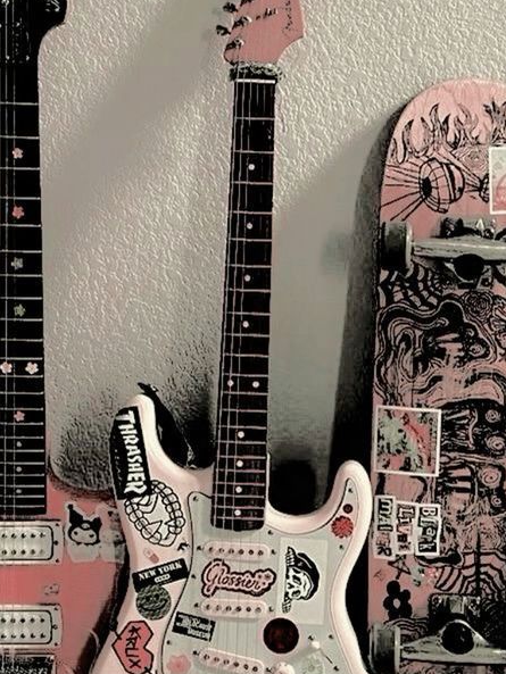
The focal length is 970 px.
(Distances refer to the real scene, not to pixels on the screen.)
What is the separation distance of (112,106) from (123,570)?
27.7 inches

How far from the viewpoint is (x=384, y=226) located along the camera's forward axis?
1.34m

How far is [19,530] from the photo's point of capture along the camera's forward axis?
4.76ft

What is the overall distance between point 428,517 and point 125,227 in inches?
25.3

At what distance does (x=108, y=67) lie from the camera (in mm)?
1490

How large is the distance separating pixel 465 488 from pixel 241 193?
1.79 ft

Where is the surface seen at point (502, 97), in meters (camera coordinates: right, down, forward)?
(0.37, -0.35, 1.39)

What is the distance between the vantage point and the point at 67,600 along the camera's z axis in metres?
1.46

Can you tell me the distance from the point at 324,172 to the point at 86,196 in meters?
0.38

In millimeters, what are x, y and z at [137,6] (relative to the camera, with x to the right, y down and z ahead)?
(-177, -506, 1470)

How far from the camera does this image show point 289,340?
60.0 inches

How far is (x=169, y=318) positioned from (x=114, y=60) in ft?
1.34

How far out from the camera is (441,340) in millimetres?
1417

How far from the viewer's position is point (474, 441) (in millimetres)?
1420

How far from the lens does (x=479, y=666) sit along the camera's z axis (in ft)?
4.71

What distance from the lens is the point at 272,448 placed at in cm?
154

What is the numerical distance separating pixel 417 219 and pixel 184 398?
0.46m

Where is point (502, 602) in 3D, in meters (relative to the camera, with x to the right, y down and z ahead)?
(0.37, 0.40, 1.43)
